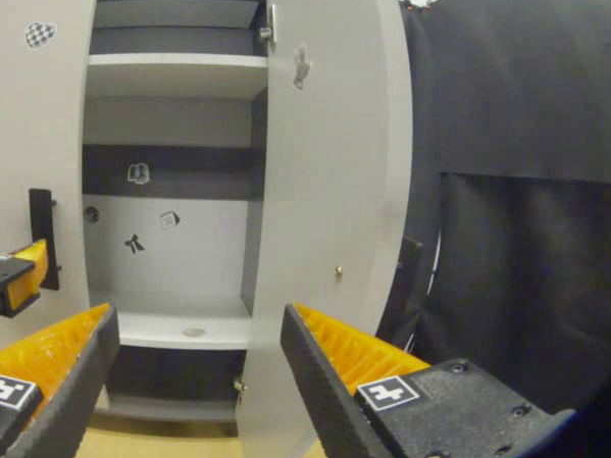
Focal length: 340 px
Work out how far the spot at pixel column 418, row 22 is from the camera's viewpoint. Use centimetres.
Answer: approx. 100.6 cm
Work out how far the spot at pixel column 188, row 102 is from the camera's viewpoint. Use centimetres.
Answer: approx. 61.3 cm
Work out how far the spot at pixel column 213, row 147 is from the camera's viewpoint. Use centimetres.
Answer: approx. 66.6 cm
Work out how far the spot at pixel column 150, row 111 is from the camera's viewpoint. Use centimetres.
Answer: approx. 59.6 cm
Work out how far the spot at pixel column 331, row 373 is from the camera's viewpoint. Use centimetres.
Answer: approx. 10.2 cm
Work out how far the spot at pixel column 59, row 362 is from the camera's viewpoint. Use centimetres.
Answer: approx. 8.1 cm
